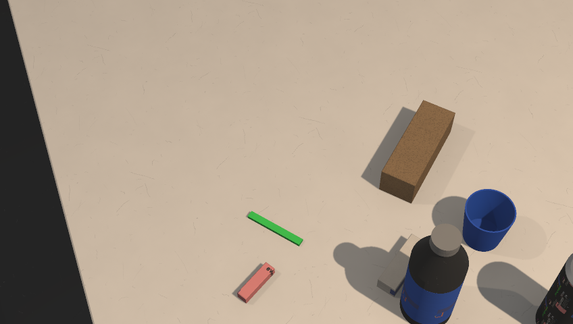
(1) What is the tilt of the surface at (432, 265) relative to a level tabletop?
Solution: 63°.
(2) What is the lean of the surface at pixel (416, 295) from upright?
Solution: 0°.
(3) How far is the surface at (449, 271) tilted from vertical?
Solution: 27°.
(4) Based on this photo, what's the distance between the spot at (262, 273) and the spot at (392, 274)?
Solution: 14.9 centimeters.
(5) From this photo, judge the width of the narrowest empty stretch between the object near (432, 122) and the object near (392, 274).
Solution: 5.3 centimeters.
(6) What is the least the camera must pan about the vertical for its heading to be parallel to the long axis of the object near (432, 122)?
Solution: 31°.
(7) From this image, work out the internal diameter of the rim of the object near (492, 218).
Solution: 5.5 centimeters.
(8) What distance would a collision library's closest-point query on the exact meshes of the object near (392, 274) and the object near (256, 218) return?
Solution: 10.5 centimeters.
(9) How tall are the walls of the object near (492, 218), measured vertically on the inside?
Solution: 5.6 centimeters.
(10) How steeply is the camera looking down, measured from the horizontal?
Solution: 56°.
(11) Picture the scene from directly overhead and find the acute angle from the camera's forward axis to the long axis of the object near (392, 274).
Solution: 38°.
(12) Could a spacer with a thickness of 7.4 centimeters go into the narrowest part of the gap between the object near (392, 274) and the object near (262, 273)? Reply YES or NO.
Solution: YES.
